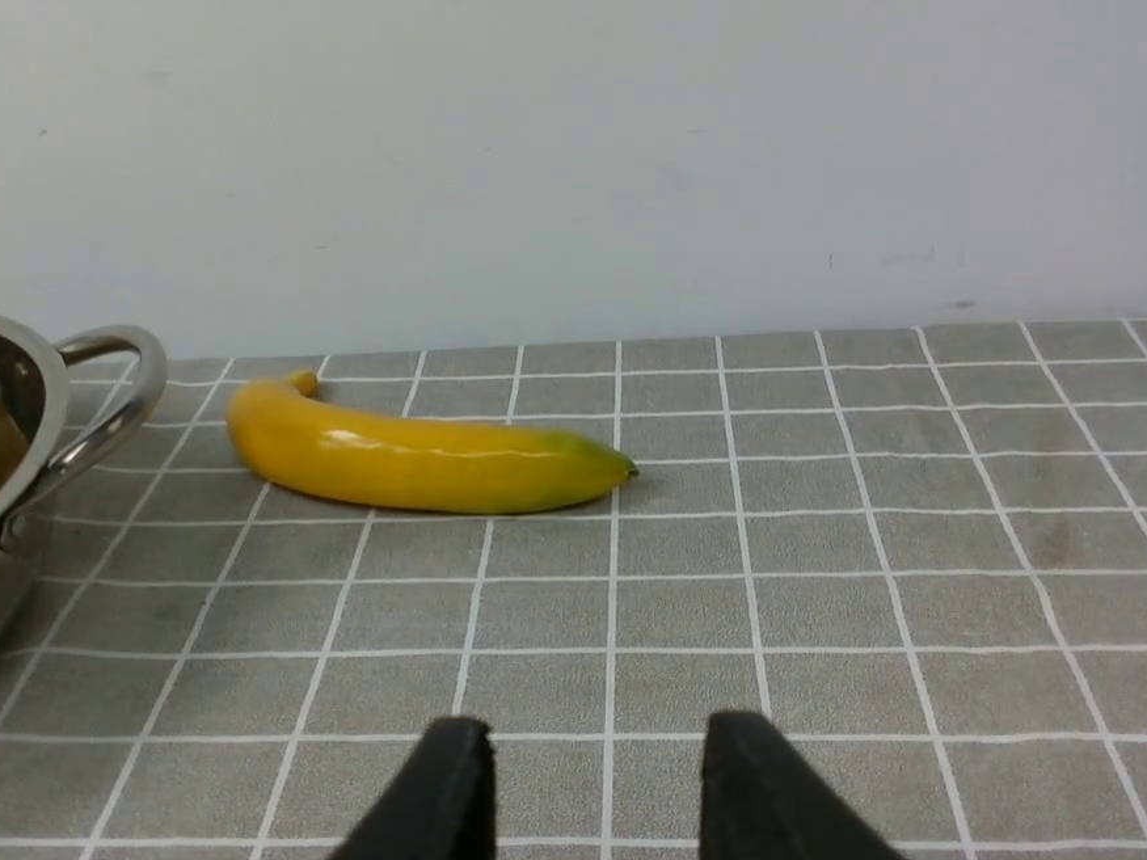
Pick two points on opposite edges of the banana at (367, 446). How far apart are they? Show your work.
Actual size ≈ 16.2 cm
Edges: (226, 414), (596, 499)
Size in pixels = sqrt((596 - 226)^2 + (499 - 414)^2) = 380 px
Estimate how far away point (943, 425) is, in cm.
50.2
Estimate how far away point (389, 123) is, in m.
0.54
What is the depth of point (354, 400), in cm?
55.8
